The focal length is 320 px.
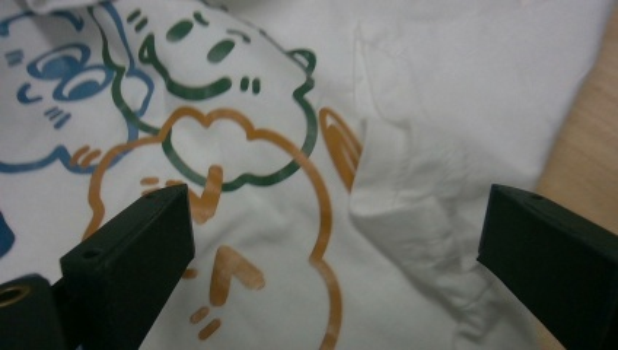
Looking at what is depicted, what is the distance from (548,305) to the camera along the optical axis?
0.066 meters

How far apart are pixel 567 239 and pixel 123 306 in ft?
0.291

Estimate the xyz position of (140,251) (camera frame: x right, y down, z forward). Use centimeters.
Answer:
(-3.5, 1.6, 6.6)

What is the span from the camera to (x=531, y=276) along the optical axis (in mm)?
70

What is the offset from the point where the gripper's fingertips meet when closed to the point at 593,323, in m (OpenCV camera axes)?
(0.043, 0.021, -0.055)

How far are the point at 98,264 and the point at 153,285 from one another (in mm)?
17

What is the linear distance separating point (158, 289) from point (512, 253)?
0.083 metres

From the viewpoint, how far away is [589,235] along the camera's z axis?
0.063 meters

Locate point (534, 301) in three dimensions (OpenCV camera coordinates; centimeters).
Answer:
(5.0, 2.8, 6.9)

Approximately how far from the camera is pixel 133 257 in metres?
0.064

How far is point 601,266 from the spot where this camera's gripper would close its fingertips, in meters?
0.071

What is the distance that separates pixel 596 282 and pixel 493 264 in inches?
0.93

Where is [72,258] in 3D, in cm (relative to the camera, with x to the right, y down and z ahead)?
(-4.1, 1.5, 5.5)

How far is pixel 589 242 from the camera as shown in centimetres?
6.0

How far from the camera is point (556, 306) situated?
64mm

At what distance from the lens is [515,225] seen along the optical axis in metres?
0.076

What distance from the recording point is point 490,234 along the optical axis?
82 millimetres

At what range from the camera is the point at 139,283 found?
6.5 centimetres
